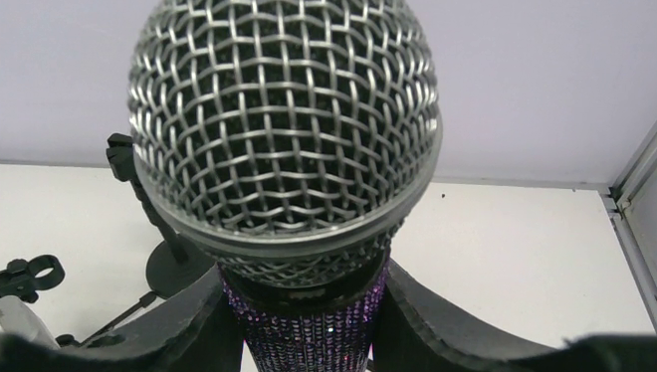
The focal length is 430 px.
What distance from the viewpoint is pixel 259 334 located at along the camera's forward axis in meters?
0.10

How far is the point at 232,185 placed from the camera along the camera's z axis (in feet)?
0.22

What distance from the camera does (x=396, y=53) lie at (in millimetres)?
68

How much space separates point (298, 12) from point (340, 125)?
0.02 metres

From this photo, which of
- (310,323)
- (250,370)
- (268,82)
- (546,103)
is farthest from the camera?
(546,103)

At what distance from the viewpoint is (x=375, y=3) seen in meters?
0.07

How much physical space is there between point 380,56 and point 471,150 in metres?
0.64

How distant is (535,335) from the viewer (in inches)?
19.90

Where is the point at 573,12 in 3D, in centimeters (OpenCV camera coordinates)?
(27.8, -19.8, 50.4)

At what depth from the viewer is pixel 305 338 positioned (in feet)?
0.33

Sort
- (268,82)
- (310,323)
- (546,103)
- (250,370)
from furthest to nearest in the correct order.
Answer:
1. (546,103)
2. (250,370)
3. (310,323)
4. (268,82)

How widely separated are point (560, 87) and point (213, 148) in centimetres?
61.5

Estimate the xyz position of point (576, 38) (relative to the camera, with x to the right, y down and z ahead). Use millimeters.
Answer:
(295, -176, 527)

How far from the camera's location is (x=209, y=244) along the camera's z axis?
0.236 ft

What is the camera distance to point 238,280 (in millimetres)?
88

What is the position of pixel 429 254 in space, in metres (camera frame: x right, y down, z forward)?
(0.138, 0.095, 0.595)

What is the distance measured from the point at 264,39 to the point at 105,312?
597mm

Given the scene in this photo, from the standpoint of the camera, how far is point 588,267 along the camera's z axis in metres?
0.57

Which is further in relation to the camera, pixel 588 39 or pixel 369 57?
pixel 588 39

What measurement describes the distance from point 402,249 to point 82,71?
0.54 m

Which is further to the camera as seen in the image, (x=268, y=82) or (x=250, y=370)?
(x=250, y=370)

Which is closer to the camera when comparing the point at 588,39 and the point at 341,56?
the point at 341,56

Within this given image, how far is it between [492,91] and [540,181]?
200mm
